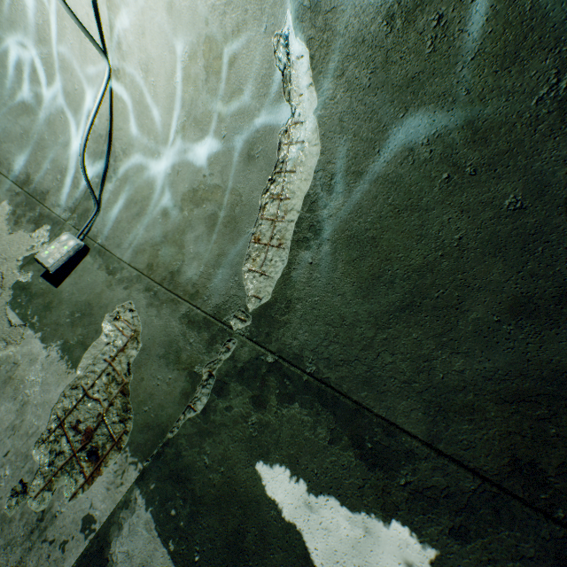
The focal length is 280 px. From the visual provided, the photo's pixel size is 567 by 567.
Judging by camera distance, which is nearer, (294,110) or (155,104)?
(294,110)

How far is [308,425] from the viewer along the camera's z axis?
1.29 meters

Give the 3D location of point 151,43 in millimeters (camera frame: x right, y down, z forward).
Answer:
(-1065, -1940, 2295)

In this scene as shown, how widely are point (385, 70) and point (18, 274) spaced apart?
373 cm

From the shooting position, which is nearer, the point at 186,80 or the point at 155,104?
the point at 186,80

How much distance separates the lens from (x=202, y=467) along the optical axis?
4.67ft

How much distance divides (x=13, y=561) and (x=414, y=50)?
10.6 feet

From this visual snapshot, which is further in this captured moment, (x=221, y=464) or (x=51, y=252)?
(x=51, y=252)

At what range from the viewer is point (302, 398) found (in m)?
1.37

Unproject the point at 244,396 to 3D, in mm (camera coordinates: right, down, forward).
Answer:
(-213, 611, 1534)

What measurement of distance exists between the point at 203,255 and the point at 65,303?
158 centimetres

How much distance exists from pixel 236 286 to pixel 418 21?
1.59 m

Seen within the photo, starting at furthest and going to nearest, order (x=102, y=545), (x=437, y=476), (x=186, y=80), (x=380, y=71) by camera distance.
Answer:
(x=186, y=80)
(x=102, y=545)
(x=380, y=71)
(x=437, y=476)

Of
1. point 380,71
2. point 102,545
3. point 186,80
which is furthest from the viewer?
point 186,80

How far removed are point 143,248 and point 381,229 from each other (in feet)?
7.17

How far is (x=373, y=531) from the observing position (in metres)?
1.00

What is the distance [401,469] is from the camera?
1.05 meters

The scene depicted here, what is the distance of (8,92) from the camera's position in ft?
10.3

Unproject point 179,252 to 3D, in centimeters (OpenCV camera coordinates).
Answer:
(-88, -27, 240)

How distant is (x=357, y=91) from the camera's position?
1395mm

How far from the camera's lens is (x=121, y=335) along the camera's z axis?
7.51 feet

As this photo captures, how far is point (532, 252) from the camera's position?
3.26 feet

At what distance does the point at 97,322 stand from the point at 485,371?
2754mm
